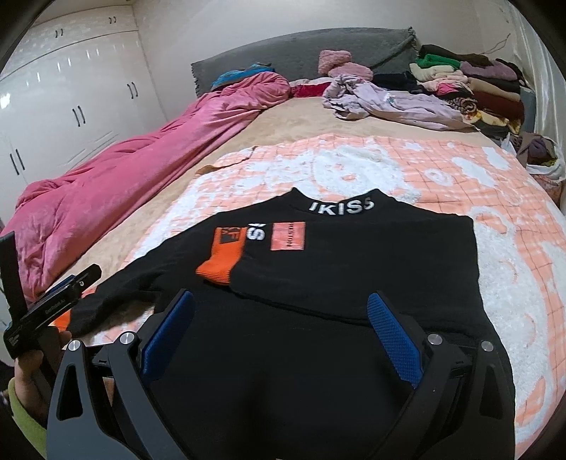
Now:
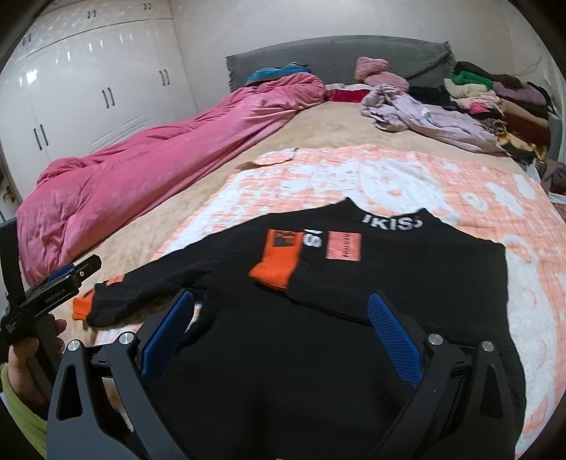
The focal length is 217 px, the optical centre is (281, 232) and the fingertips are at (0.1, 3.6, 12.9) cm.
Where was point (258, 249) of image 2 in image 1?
[207, 248]
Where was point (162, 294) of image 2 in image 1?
[126, 300]
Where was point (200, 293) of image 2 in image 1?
[156, 294]
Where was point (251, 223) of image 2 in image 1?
[202, 224]
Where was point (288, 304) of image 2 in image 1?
[234, 298]
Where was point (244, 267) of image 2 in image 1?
[193, 266]
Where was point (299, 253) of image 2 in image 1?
[242, 248]
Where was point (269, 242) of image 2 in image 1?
[216, 240]
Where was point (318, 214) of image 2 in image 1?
[263, 207]
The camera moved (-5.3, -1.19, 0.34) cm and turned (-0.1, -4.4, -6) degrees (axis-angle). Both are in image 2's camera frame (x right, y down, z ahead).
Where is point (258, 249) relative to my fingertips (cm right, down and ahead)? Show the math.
Match in image 1: (207, 248)
Lens distortion: too large to triangulate
Estimated depth ≈ 29.9 cm
Right of the camera = (x - centre x) * depth / focal length = (258 - 281) * 29.9 / 217 = -3.2 cm
Down from the camera = (y - centre y) * depth / focal length = (249 - 232) * 29.9 / 217 = 2.3 cm
From the fingertips = (right, down, depth) - fingertips = (-3.2, 2.3, 29.9) - (0.1, 3.6, 12.9) = (-3.3, -1.3, 17.0) cm
Would the fingertips close on that exact spot? no
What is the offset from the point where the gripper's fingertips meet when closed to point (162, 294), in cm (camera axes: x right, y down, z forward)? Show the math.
Match in image 1: (126, 300)
Lens distortion: too large to triangulate
Estimated depth ≈ 24.3 cm
Right of the camera ≈ -15.5 cm
Down from the camera ≈ 8.0 cm
From the fingertips = (right, down, depth) - fingertips = (-15.5, 8.0, 24.3) - (0.1, 3.6, 12.9) = (-15.6, 4.4, 11.4) cm
Would the fingertips close on that exact spot? no
